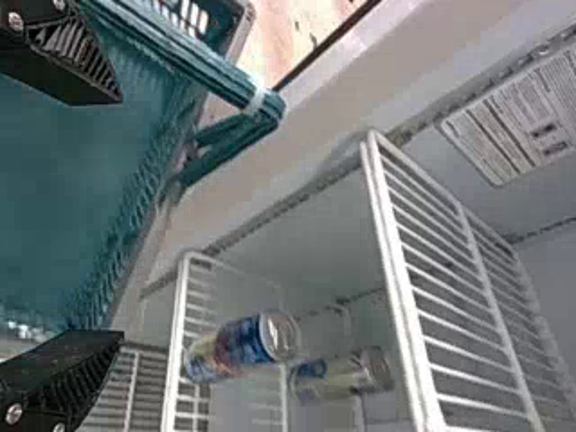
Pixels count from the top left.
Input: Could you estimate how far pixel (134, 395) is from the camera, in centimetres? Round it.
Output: Along the camera's viewing axis, pixel (134, 395) is 81 cm out.
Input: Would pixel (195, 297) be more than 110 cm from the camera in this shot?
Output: no
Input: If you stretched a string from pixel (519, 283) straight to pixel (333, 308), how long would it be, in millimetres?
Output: The 3D distance between pixel (519, 283) and pixel (333, 308) comes to 294 mm.
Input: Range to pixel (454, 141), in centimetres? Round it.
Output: In this image, the depth of pixel (454, 141) is roughly 36 cm.
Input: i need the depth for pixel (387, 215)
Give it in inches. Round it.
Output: The range from the camera to pixel (387, 215) is 11 in.
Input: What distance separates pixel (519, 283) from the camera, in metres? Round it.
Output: The camera is separated from pixel (519, 283) by 0.49 m.
